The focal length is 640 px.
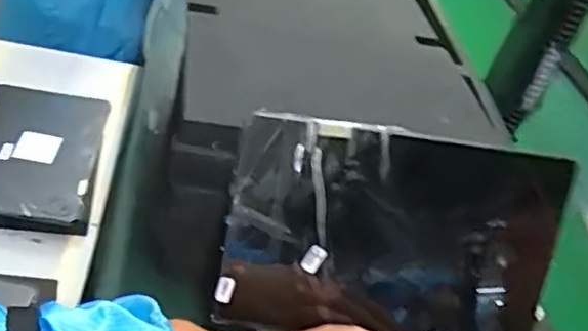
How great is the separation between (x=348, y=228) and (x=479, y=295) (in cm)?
12.1

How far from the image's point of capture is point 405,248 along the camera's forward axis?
1.688 ft

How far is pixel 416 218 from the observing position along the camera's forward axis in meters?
0.509

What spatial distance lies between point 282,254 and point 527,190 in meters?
0.191

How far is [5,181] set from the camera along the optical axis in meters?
0.713

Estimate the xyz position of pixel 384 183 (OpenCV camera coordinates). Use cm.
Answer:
(6.7, 1.4, 50.0)

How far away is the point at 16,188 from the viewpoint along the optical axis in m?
0.705

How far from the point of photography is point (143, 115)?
0.769m

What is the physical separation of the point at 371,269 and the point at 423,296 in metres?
0.050

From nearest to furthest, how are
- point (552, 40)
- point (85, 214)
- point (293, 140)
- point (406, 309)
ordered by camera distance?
point (293, 140)
point (406, 309)
point (552, 40)
point (85, 214)

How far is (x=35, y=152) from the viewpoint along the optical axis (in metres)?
0.765

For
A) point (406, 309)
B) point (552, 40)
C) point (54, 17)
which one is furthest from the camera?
point (54, 17)

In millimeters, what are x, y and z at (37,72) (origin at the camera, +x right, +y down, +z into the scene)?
(-408, -148, 975)

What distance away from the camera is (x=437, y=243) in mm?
516

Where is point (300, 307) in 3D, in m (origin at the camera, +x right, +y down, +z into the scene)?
(0.004, 0.114, 0.514)

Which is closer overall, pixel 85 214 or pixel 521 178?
pixel 521 178

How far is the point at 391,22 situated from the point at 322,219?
0.336m

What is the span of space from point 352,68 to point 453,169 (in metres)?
0.287

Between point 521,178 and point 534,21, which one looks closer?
point 521,178

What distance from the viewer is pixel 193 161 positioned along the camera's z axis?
0.484m

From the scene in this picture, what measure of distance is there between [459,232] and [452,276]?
37 millimetres

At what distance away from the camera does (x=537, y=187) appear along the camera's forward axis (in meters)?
0.509

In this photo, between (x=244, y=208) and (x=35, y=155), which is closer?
(x=244, y=208)
